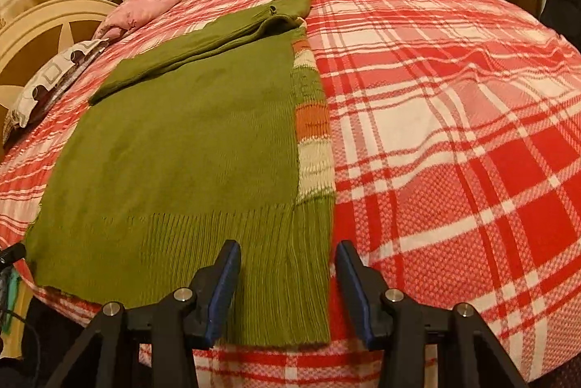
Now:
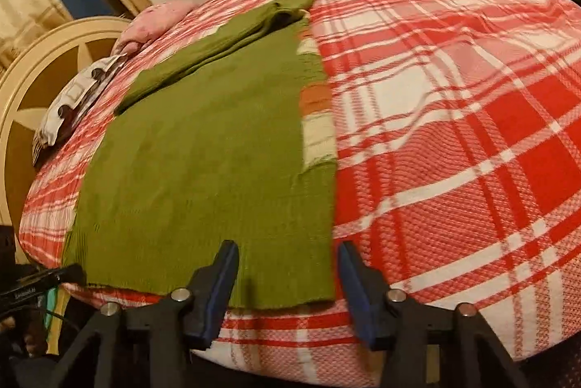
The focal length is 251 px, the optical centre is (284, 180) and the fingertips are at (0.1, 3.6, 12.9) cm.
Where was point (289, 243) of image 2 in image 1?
[280, 279]
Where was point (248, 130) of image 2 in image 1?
[237, 145]
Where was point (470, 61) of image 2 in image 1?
[475, 101]
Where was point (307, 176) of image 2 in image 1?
[303, 209]
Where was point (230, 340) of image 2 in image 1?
[210, 370]
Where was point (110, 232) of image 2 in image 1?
[76, 237]
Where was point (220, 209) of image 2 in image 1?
[201, 230]
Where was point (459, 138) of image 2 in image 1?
[462, 183]
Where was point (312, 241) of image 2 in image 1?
[306, 279]
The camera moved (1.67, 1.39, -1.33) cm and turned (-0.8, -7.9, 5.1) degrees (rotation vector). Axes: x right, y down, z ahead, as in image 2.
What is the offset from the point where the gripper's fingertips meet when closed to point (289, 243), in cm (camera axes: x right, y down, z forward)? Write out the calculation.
In image 1: (280, 279)
Lens distortion: small
Corrected for the turn = (280, 279) rotated by (0.8, 7.9, -5.1) degrees = (323, 274)
Parallax in x = 323 - 289 = 34 px
Pixels from centre = 323 - 284 = 39 px
Depth = (focal length × move right - pixels from centre × move ahead) / parallax = (251 × 1.67 - 39 × (-1.33)) / 34 = (419.17 - (-51.87)) / 34 = 471.04 / 34 = 13.9 cm
Right of the camera = (x - centre x) × depth / focal length = (289 - 284) × 13.9 / 251 = 0.3 cm
Down from the camera = (y - centre y) × depth / focal length = (243 - 180) × 13.9 / 251 = 3.5 cm
From the fingertips = (right, down, depth) - fingertips = (0.3, 3.5, 13.9) - (0.1, 3.6, 12.9) = (0.2, -0.1, 1.0) cm
Between the fingers? maybe
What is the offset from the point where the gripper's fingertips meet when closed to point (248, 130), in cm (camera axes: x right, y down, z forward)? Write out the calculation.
In image 1: (237, 145)
Lens distortion: small
Corrected for the turn = (237, 145) rotated by (0.8, 7.9, -5.1) degrees = (269, 145)
Parallax in x = 269 - 248 = 21 px
Pixels from centre = 269 - 284 = -15 px
Depth = (focal length × move right - pixels from centre × move ahead) / parallax = (251 × 1.67 - (-15) × (-1.33)) / 21 = (419.17 - 19.95) / 21 = 399.22 / 21 = 19.0 cm
Right of the camera = (x - centre x) × depth / focal length = (248 - 284) × 19.0 / 251 = -2.7 cm
Down from the camera = (y - centre y) × depth / focal length = (130 - 180) × 19.0 / 251 = -3.8 cm
From the fingertips = (right, down, depth) - fingertips = (-2.7, -3.8, 19.0) - (0.1, 3.6, 12.9) = (-2.8, -7.4, 6.1) cm
Between the fingers? no
